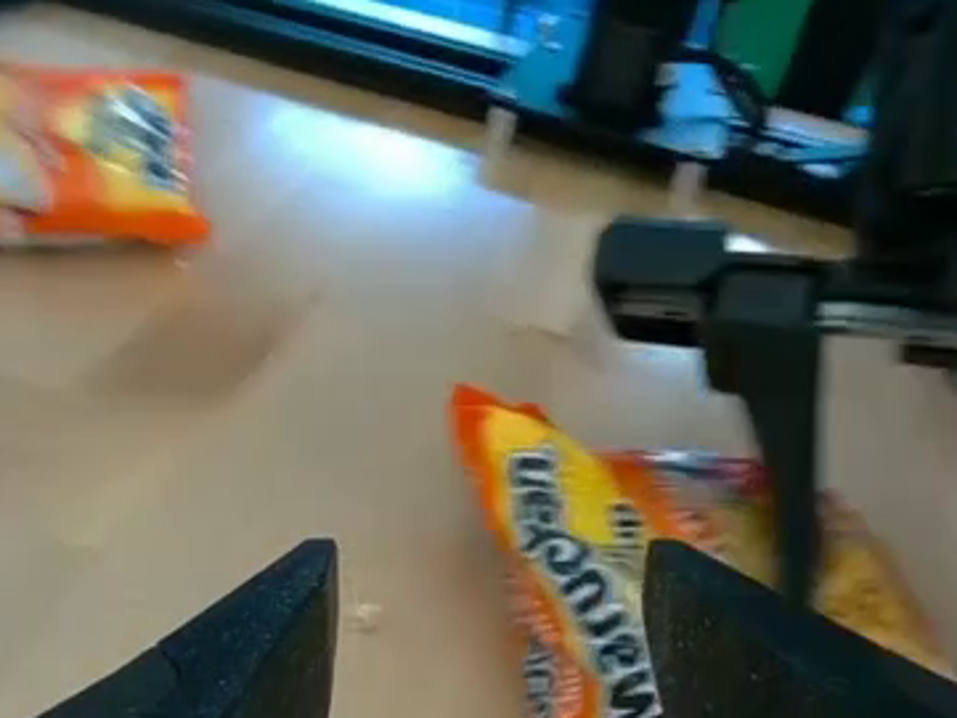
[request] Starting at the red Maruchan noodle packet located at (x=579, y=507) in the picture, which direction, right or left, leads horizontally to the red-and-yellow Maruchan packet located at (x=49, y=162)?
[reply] Left
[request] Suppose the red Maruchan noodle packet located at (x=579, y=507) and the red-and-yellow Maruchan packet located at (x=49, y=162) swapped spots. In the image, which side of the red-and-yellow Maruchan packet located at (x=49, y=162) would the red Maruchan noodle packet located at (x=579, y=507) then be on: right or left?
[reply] Left
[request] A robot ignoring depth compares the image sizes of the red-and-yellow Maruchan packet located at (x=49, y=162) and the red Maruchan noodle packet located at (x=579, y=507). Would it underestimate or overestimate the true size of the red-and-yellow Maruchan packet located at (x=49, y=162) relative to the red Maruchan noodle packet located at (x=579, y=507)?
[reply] Underestimate
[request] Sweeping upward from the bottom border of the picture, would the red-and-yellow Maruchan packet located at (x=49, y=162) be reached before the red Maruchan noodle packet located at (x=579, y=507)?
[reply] No
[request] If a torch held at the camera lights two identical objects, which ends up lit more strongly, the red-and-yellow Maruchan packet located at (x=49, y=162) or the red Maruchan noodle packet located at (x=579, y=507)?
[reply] The red Maruchan noodle packet
